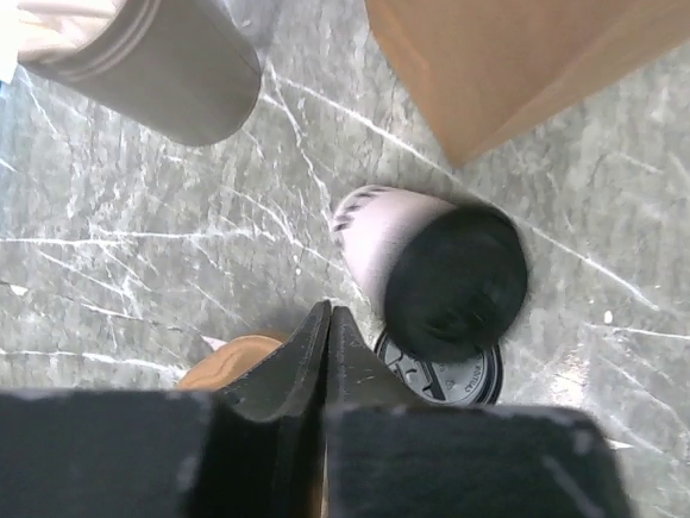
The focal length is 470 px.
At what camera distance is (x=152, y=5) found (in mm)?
241

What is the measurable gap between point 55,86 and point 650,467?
1.853 feet

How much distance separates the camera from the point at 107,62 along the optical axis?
0.246 metres

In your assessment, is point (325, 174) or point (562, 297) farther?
point (325, 174)

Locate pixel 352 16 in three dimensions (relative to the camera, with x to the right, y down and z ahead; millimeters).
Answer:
(6, -190, 363)

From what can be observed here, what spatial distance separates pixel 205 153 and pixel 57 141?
5.67 inches

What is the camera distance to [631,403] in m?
0.317

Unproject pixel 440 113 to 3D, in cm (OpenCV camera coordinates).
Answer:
(6.2, -9.4, 29.9)

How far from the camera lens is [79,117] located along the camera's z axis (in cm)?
41.0

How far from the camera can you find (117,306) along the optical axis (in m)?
0.397

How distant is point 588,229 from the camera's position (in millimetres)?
325

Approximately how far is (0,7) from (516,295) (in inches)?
10.86

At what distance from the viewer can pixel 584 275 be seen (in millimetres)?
325

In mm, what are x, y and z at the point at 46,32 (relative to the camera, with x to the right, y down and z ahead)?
(-142, -108, 222)

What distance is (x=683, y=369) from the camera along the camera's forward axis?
0.311 m

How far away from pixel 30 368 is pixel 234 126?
11.09 inches

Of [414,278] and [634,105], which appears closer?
[414,278]

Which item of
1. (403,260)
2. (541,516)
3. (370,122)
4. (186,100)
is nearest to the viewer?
(541,516)

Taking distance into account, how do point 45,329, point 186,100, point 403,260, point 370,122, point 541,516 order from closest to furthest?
1. point 541,516
2. point 403,260
3. point 186,100
4. point 370,122
5. point 45,329

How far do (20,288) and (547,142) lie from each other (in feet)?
1.503

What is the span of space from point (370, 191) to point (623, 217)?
178 mm

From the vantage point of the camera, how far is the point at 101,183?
0.404 m
